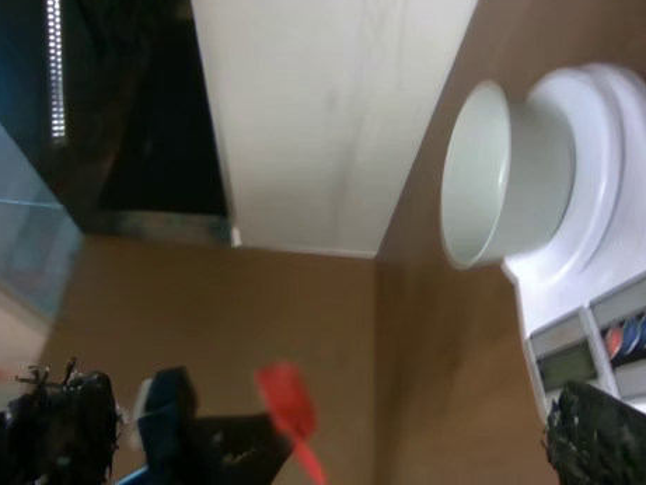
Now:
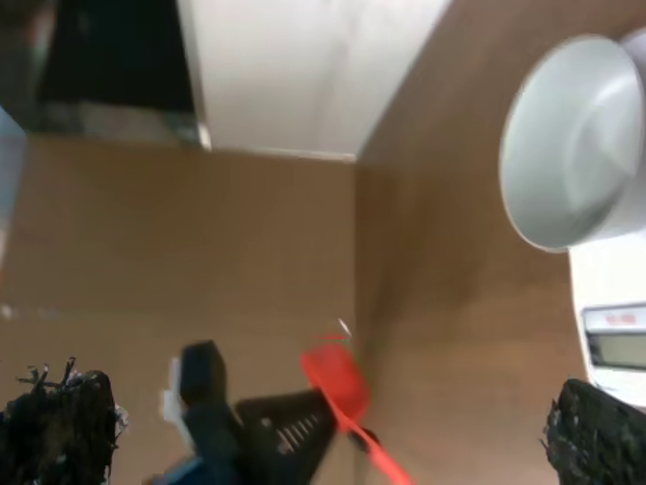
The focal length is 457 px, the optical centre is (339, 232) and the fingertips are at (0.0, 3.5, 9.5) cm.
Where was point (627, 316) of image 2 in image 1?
[560, 332]
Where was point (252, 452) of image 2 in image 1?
[199, 460]
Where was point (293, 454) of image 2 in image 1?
[236, 465]
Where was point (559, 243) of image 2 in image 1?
[474, 254]
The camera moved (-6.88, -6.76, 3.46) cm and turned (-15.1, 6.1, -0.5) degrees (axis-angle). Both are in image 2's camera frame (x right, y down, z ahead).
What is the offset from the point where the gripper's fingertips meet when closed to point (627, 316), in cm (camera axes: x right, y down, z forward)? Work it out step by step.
Match in image 1: (560, 332)
Lens distortion: small
With the camera's turn undone = (560, 332) rotated by (15.1, -6.1, 0.5) degrees = (498, 210)
Parallax in x = 498 − 627 = -129 px
Pixels from centre = 498 − 339 = 159 px
Depth = (focal length × move right − pixels from centre × move ahead) ÷ parallax = (457 × (-6.88) − 159 × 3.46) ÷ (-129) = (-3144.16 − 550.14) ÷ (-129) = -3694.3 ÷ (-129) = 28.6 cm
Right of the camera ≈ 18.2 cm
Down from the camera ≈ 5.3 cm
Offset = (right, down, depth) − fingertips = (18.2, 5.3, 28.6) − (0.0, 3.5, 9.5) = (18.2, 1.8, 19.1) cm
Between the fingers? no
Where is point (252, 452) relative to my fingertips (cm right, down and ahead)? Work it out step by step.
Match in image 1: (199, 460)
Lens distortion: small
With the camera's turn undone = (199, 460) rotated by (15.1, -6.1, 0.5) degrees = (157, 328)
Parallax in y = 328 − 452 = -124 px
Pixels from centre = 328 − 232 = 96 px
Depth = (focal length × move down − pixels from centre × move ahead) ÷ parallax = (457 × (-6.76) − 96 × 3.46) ÷ (-124) = (-3089.32 − 332.16) ÷ (-124) = -3421.48 ÷ (-124) = 27.6 cm
Right of the camera = (x − centre x) × depth ÷ focal length = (252 − 339) × 27.6 ÷ 457 = -5.3 cm
Down from the camera = (y − centre y) × depth ÷ focal length = (452 − 232) × 27.6 ÷ 457 = 13.3 cm
Offset = (right, down, depth) − fingertips = (-5.3, 13.3, 27.6) − (0.0, 3.5, 9.5) = (-5.3, 9.8, 18.1) cm
Between the fingers? no
